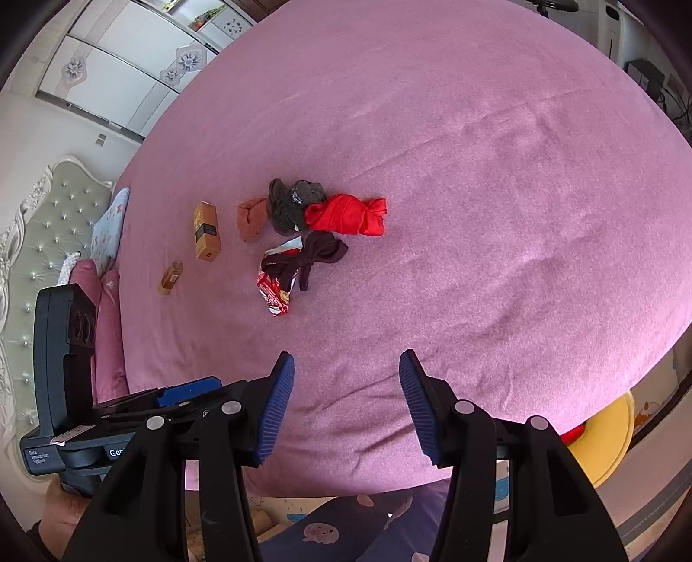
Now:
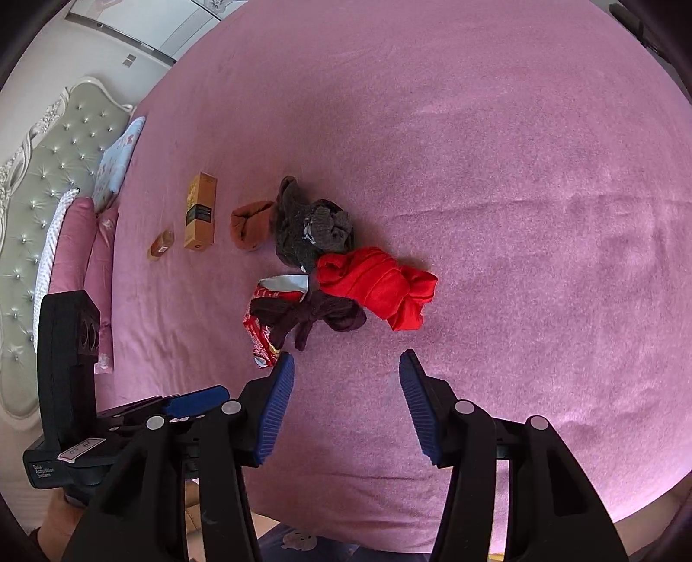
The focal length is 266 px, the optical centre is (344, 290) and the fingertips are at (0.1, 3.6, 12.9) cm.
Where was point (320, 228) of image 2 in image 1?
[303, 191]
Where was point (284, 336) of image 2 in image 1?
[291, 281]
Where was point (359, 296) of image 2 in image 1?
[336, 221]
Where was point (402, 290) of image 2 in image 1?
[363, 208]
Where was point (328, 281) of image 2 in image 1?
[314, 220]
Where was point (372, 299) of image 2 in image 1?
[345, 219]
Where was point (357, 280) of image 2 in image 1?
[333, 211]
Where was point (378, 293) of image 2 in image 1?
[348, 214]
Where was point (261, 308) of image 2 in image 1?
[270, 263]
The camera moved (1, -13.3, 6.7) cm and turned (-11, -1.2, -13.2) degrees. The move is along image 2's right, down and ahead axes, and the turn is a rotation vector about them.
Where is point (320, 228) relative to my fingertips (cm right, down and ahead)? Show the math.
Match in image 1: (303, 191)
Lens distortion: too large to triangulate
Depth ≈ 20.7 cm
Right of the camera = (x - centre x) · depth / focal length = (320 - 344) · 20.7 / 266 = -1.9 cm
Down from the camera = (y - centre y) · depth / focal length = (228 - 290) · 20.7 / 266 = -4.8 cm
Offset = (right, down, depth) - fingertips = (-1.9, -4.8, 20.7) - (0.1, 3.6, 12.9) = (-2.0, -8.4, 7.8) cm
Between the fingers? no
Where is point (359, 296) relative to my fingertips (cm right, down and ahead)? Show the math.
Match in image 1: (336, 221)
Lens distortion: small
Without the rotation = (336, 221) rotated by (11, 1.2, 13.2) degrees = (364, 164)
Parallax in y = 164 - 296 = -132 px
Pixels from centre = 164 - 290 = -126 px
Depth = (focal length · move down - pixels from centre · move ahead) / parallax = (266 · (-13.3) - (-126) · 6.7) / (-132) = (-3537.8 - (-844.2)) / (-132) = -2693.6 / (-132) = 20.4 cm
Right of the camera = (x - centre x) · depth / focal length = (359 - 344) · 20.4 / 266 = 1.2 cm
Down from the camera = (y - centre y) · depth / focal length = (296 - 290) · 20.4 / 266 = 0.5 cm
Offset = (right, down, depth) - fingertips = (1.2, 0.5, 20.4) - (0.1, 3.6, 12.9) = (1.1, -3.1, 7.5) cm
Between the fingers? no
